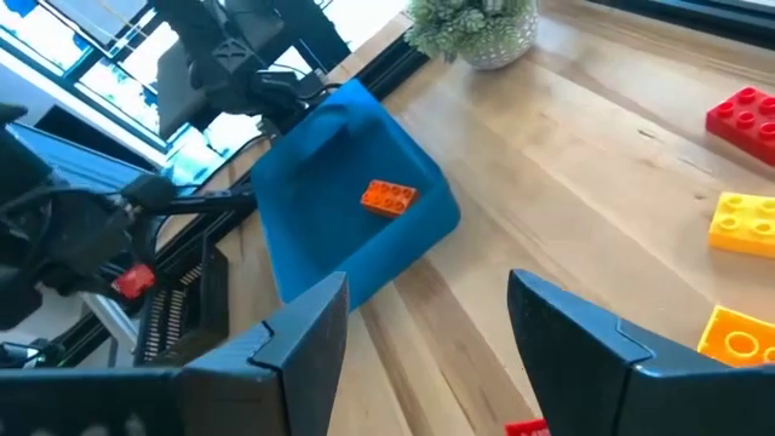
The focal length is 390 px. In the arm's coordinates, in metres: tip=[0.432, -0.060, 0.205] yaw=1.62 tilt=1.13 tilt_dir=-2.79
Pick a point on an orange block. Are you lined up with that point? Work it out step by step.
Orange block: pixel (389, 198)
Where the gripper would land if it went straight down: (587, 427)
Offset right in the image ≈ -0.131 m
Offset up in the image ≈ 0.230 m
Image right, in the arm's axes = (cos(yaw), sin(yaw)) = (cos(1.62), sin(1.62)) = (-0.049, 0.999)
Image up, in the arm's axes = (-sin(yaw), cos(yaw)) = (-0.999, -0.049)
Move = offset right × image right + offset up × image up = -0.131 × (-0.049, 0.999) + 0.230 × (-0.999, -0.049) = (-0.223, -0.142) m
Goal = tip + move = (0.432, -0.060) + (-0.223, -0.142) = (0.209, -0.202) m
Length of the move = √((-0.223)² + (-0.142)²) = 0.264 m
Lined up (within 0.02 m)? 0.264 ≥ 0.02, so no
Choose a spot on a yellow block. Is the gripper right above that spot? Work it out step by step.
Yellow block: pixel (741, 231)
Where the gripper would land if it went straight down: (587, 427)
Offset right in the image ≈ 0.123 m
Offset up in the image ≈ 0.093 m
Image right, in the arm's axes = (cos(yaw), sin(yaw)) = (cos(1.62), sin(1.62)) = (-0.049, 0.999)
Image up, in the arm's axes = (-sin(yaw), cos(yaw)) = (-0.999, -0.049)
Move = offset right × image right + offset up × image up = 0.123 × (-0.049, 0.999) + 0.093 × (-0.999, -0.049) = (-0.099, 0.118) m
Goal = tip + move = (0.432, -0.060) + (-0.099, 0.118) = (0.333, 0.058) m
Length of the move = √((-0.099)² + 0.118²) = 0.154 m
Lined up (within 0.02 m)? 0.154 ≥ 0.02, so no
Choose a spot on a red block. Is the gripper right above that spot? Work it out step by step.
Red block: pixel (741, 120)
Where the gripper would land if it went straight down: (587, 427)
Offset right in the image ≈ 0.159 m
Offset up in the image ≈ 0.173 m
Image right, in the arm's axes = (cos(yaw), sin(yaw)) = (cos(1.62), sin(1.62)) = (-0.049, 0.999)
Image up, in the arm's axes = (-sin(yaw), cos(yaw)) = (-0.999, -0.049)
Move = offset right × image right + offset up × image up = 0.159 × (-0.049, 0.999) + 0.173 × (-0.999, -0.049) = (-0.181, 0.150) m
Goal = tip + move = (0.432, -0.060) + (-0.181, 0.150) = (0.251, 0.090) m
Length of the move = √((-0.181)² + 0.150²) = 0.235 m
Lined up (within 0.02 m)? 0.235 ≥ 0.02, so no
